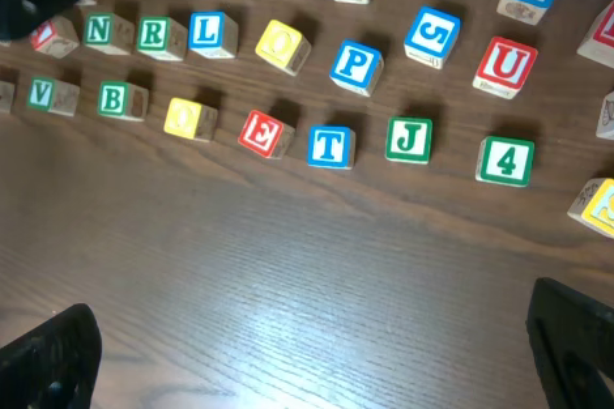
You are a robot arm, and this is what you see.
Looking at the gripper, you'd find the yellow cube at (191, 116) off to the left in this shot.
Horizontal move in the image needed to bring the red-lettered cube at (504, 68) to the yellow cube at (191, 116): left.
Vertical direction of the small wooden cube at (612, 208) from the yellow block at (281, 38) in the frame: down
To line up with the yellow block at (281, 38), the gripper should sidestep left.
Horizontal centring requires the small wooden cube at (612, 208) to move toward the left.
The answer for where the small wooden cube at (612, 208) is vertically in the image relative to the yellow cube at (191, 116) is down.
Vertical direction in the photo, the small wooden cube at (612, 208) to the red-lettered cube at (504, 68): up.
